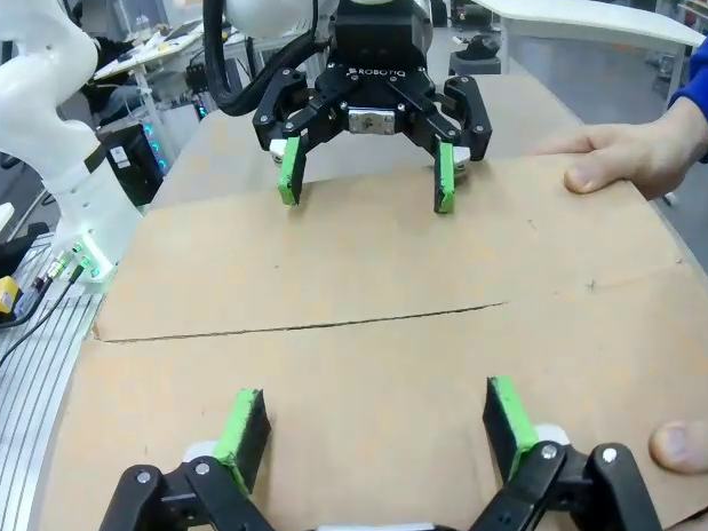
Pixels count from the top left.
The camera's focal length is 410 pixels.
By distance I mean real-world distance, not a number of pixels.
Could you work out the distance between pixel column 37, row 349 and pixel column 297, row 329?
Approx. 58.7 centimetres
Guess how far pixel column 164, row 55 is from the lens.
Approx. 155.9 centimetres
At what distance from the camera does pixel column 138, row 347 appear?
Approx. 17.9 centimetres
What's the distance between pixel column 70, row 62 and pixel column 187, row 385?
Approx. 56.0 centimetres
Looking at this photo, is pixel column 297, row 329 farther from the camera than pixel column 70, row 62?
No
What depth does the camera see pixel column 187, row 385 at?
Approx. 16.1 centimetres
